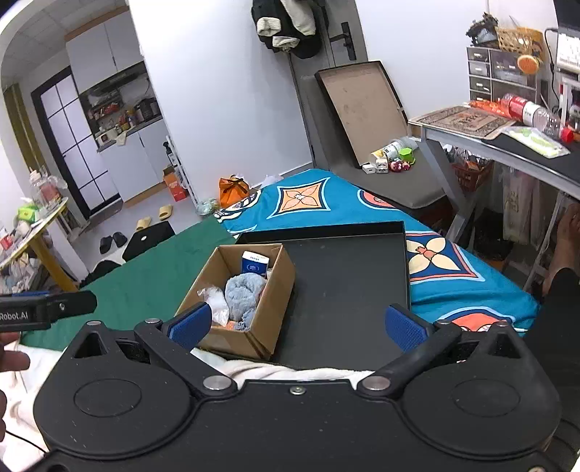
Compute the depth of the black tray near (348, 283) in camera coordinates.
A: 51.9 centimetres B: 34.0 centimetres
A: 51.9 centimetres
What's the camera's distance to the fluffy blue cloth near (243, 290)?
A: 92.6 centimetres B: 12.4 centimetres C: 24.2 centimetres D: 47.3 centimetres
D: 47.3 centimetres
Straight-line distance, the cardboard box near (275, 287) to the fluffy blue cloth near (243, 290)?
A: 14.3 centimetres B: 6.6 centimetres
B: 6.6 centimetres
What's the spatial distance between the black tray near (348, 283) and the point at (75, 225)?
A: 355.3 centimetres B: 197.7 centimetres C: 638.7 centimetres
A: 355.3 centimetres
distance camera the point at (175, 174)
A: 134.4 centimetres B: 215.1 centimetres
B: 215.1 centimetres
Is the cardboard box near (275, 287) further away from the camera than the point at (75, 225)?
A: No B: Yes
A: No
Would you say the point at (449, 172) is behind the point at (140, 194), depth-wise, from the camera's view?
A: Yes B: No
B: No
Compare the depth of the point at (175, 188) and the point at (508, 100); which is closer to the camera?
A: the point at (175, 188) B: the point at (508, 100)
B: the point at (508, 100)
